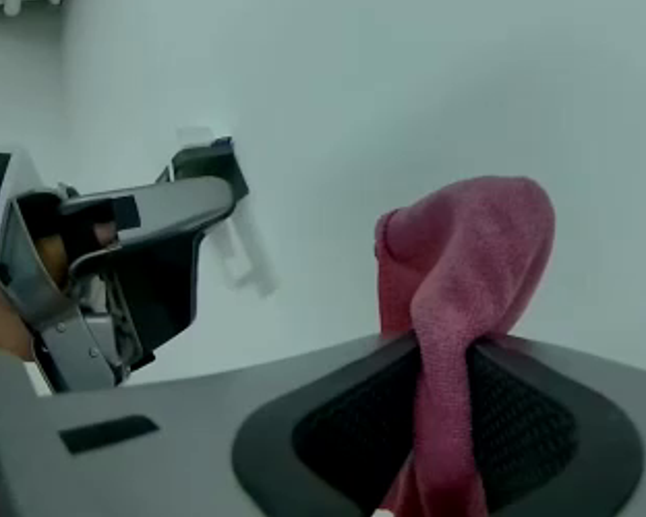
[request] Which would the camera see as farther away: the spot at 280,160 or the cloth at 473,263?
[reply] spot at 280,160
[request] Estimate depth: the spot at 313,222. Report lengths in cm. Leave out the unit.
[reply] 52.8
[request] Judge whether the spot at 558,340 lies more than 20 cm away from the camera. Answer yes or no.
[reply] Yes.
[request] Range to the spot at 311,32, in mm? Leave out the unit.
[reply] 409
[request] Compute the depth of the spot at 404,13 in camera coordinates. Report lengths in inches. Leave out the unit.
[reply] 12.4
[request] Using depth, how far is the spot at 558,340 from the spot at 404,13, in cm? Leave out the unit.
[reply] 49.2
